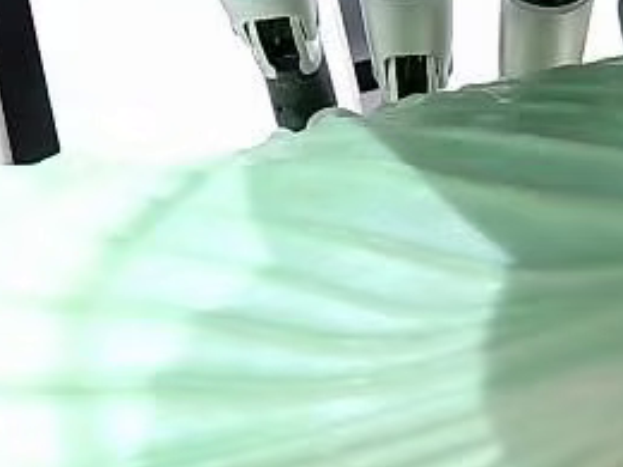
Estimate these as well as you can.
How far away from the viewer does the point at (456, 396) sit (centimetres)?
8.8 cm
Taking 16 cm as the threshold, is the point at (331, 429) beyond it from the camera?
nope
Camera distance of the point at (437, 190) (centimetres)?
9.9 cm
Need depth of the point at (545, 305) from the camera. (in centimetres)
8.9 cm
